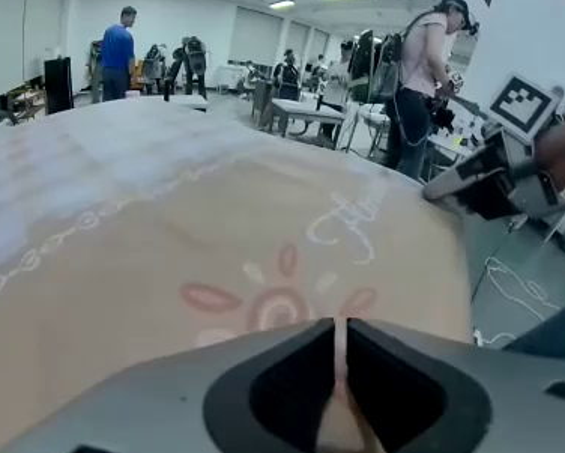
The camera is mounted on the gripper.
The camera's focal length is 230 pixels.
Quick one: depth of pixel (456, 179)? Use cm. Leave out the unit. 21.0
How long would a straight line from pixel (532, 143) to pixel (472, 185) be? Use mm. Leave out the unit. 85
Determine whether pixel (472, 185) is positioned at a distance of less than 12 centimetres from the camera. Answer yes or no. no
